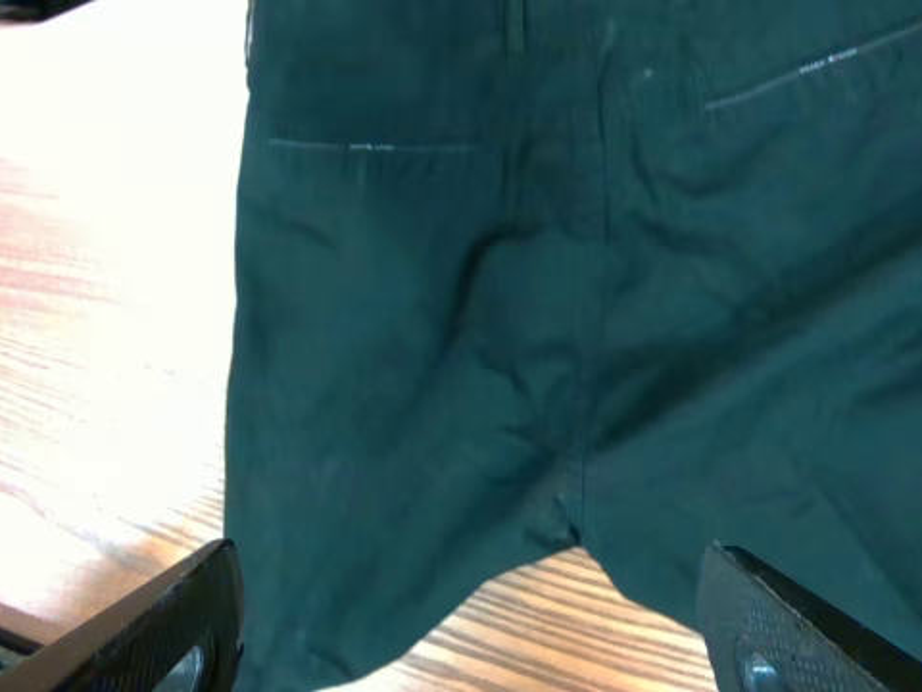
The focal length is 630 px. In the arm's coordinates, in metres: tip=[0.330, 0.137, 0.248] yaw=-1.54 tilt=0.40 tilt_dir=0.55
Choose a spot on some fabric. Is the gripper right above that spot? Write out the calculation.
Fabric: at (671, 243)
Going straight down, the gripper lands at: (579, 376)
Offset right in the picture ≈ 0.044 m
Offset up in the picture ≈ 0.069 m
Picture right, in the arm's axes = (cos(yaw), sin(yaw)) = (cos(-1.54), sin(-1.54)) = (0.031, -1.000)
Picture up, in the arm's axes = (-sin(yaw), cos(yaw)) = (1.000, 0.031)
Move = offset right × picture right + offset up × picture up = 0.044 × (0.031, -1.000) + 0.069 × (1.000, 0.031) = (0.070, -0.042) m
Goal = tip + move = (0.330, 0.137) + (0.070, -0.042) = (0.400, 0.095) m
Length of the move = √(0.070² + (-0.042)²) = 0.082 m
Lined up (within 0.02 m)? 0.082 ≥ 0.02, so no
